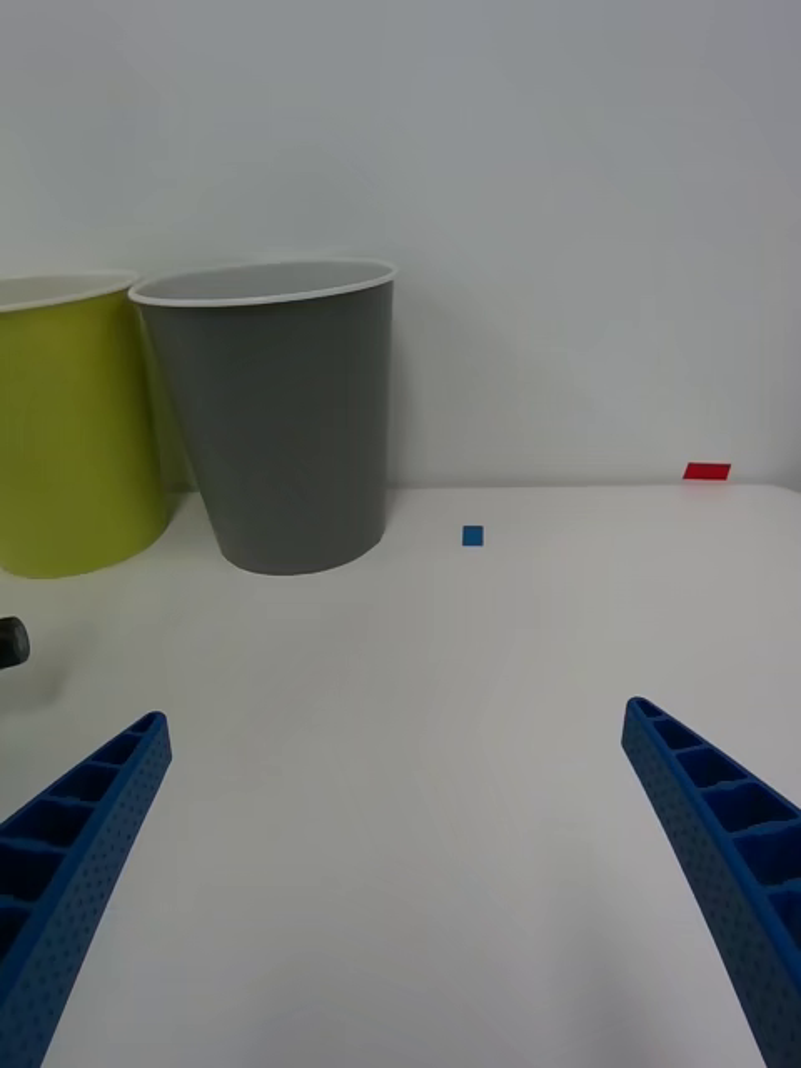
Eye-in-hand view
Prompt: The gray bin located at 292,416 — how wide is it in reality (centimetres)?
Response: Best guess: 17.2 cm.

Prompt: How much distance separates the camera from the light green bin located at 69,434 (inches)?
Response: Around 21.6 in.

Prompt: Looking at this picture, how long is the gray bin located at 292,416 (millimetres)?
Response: Around 286 mm, longest side.

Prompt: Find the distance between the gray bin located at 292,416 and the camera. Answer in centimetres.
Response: Approximately 48.5 cm.

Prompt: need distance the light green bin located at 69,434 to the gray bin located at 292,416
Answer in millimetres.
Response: Somewhere around 208 mm.

